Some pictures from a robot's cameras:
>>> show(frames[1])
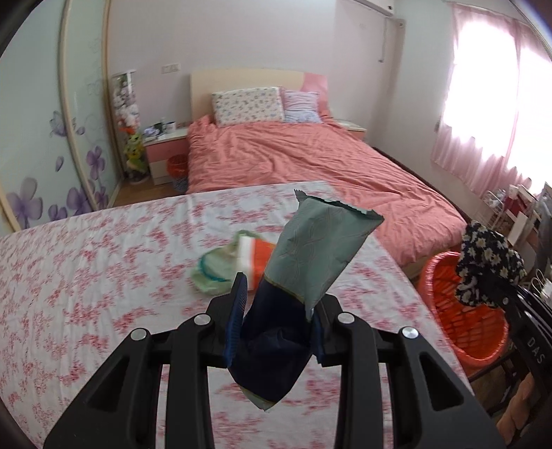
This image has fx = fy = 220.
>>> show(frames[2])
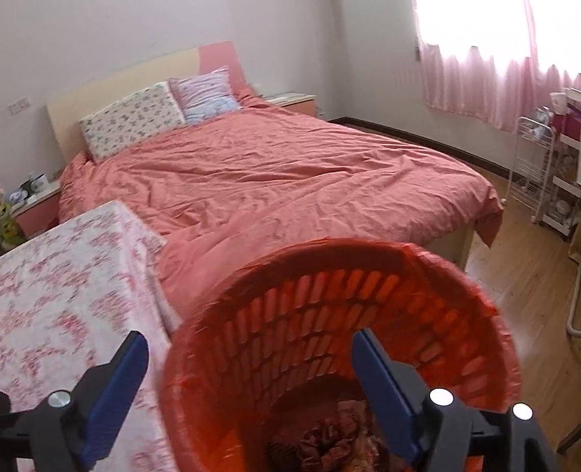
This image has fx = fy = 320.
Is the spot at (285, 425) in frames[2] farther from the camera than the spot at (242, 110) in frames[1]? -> Nope.
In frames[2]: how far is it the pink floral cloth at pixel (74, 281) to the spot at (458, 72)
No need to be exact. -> Roughly 8 ft.
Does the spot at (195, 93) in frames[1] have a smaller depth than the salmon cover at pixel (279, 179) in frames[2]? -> Nope.
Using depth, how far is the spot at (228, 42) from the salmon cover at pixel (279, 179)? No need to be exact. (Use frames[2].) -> Roughly 6 ft.
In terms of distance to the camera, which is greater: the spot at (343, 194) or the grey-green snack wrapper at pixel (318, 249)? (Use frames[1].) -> The spot at (343, 194).
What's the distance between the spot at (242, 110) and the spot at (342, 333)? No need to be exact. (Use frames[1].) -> Roughly 7 ft.
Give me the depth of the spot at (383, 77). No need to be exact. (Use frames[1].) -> Roughly 7 ft.
